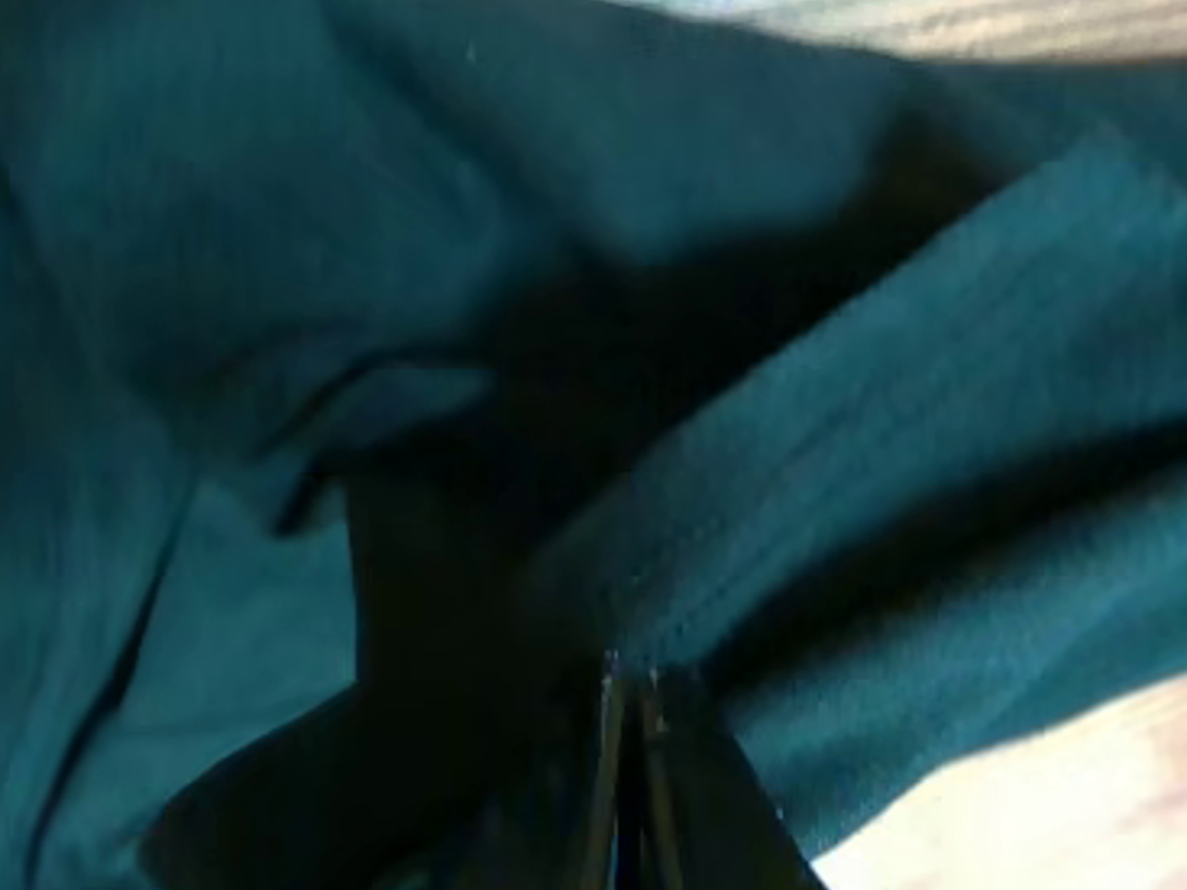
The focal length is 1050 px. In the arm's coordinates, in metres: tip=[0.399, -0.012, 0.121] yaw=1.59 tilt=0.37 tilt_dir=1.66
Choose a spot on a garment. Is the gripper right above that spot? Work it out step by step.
Garment: pixel (490, 328)
Where the gripper would land: (396, 259)
Error right in the picture ≈ 0.018 m
Error up in the picture ≈ -0.016 m
Picture right, in the arm's axes = (cos(yaw), sin(yaw)) = (cos(1.59), sin(1.59)) = (-0.019, 1.000)
Picture up, in the arm's axes = (-sin(yaw), cos(yaw)) = (-1.000, -0.019)
Move = error right × picture right + error up × picture up = 0.018 × (-0.019, 1.000) + (-0.016) × (-1.000, -0.019) = (0.016, 0.018) m
New position = tip + move = (0.399, -0.012) + (0.016, 0.018) = (0.415, 0.006) m
Distance to move = √(0.016² + 0.018²) = 0.024 m
Lined up (within 0.02 m)? 0.024 ≥ 0.02, so no
